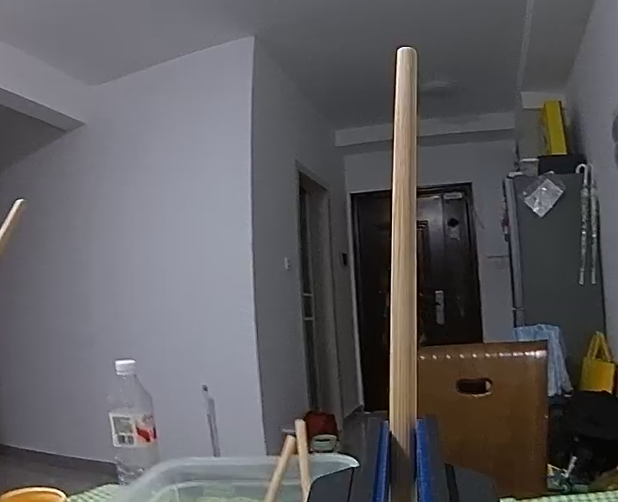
Operator: Ranking the point at (337, 399) and the point at (424, 460) by distance from the camera, which comes out farther? Format: JSON
Robot: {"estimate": "point at (337, 399)"}
Operator: Let me know the depth of the point at (300, 185). (in cm) Format: JSON
Robot: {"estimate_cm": 395}
Operator: The point at (346, 101) closer than 1000 centimetres to the lens? Format: JSON
Robot: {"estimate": true}
Operator: The point at (175, 250) or the point at (442, 232): which one is nearer the camera? Format: JSON
Robot: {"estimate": "point at (175, 250)"}
Operator: At what distance from the camera does the point at (110, 76) appear? (in cm) Format: JSON
Robot: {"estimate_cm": 346}
Operator: What's the spatial distance between the point at (442, 232) and the point at (300, 185)? (in cm) Format: JSON
Robot: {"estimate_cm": 162}
Operator: How far does the point at (337, 399) sit from the point at (175, 250)? (in cm) Format: JSON
Robot: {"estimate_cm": 202}
